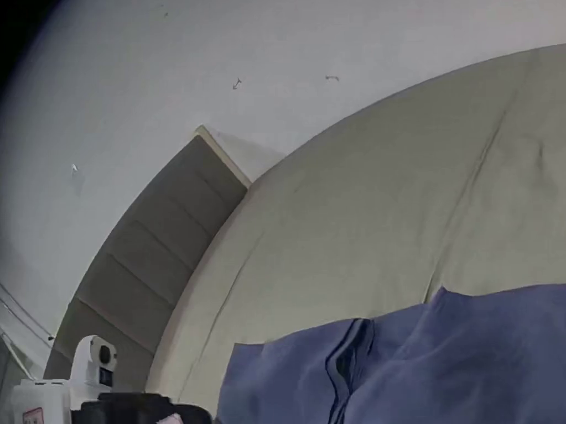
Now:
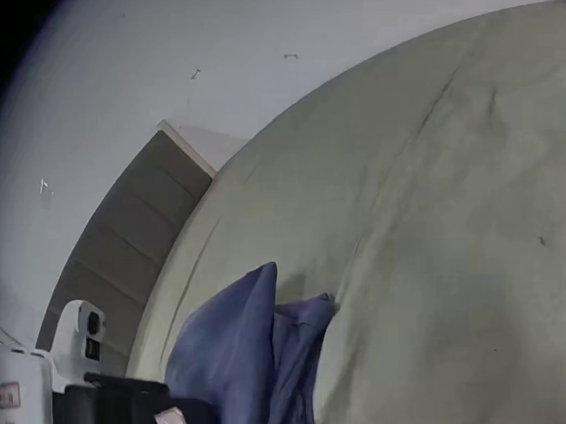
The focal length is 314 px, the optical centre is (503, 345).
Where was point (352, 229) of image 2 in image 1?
[414, 269]
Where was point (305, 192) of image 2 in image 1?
[360, 223]
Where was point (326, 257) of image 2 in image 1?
[389, 292]
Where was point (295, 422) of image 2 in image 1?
moved
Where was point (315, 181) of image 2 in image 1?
[370, 213]
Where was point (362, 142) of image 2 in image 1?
[415, 182]
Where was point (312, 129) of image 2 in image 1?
[360, 157]
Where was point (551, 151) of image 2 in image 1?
out of view
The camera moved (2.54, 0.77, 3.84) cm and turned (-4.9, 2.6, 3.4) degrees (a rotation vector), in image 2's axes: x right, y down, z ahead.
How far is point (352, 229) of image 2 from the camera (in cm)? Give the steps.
Same point in image 1: (414, 269)
Lens distortion: too large to triangulate
Depth: about 23.2 cm
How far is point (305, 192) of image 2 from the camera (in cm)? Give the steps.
Same point in image 1: (360, 223)
Lens distortion: too large to triangulate
Depth: about 29.7 cm
